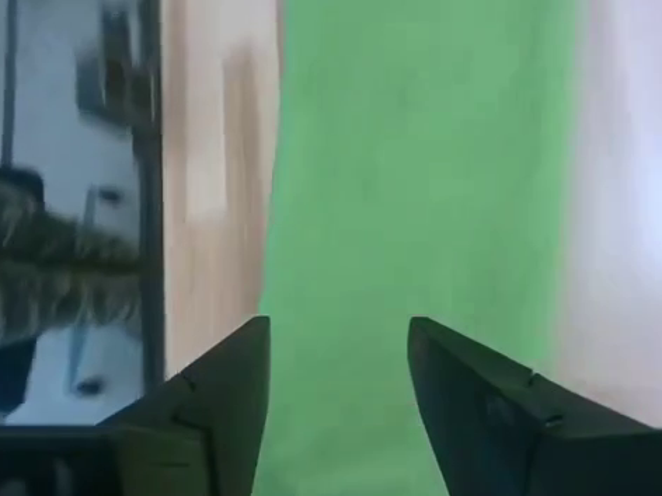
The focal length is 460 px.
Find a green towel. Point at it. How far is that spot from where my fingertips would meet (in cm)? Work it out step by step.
Where the fingertips would meet: pixel (341, 332), depth ≈ 10.9 cm
Green towel: pixel (424, 138), depth ≈ 25.0 cm
Ahead = object depth − fingertip depth = 25.0 − 10.9 = 14.1 cm
Right of the fingertips ≈ 5.9 cm
Down from the fingertips ≈ -8.3 cm
Distance = √(ahead² + right² + down²) = √(14.1² + 5.9² + (-8.3)²) = 17.4 cm
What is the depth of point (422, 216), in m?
0.246
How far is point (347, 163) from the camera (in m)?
0.268
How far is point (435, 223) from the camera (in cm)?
24.2
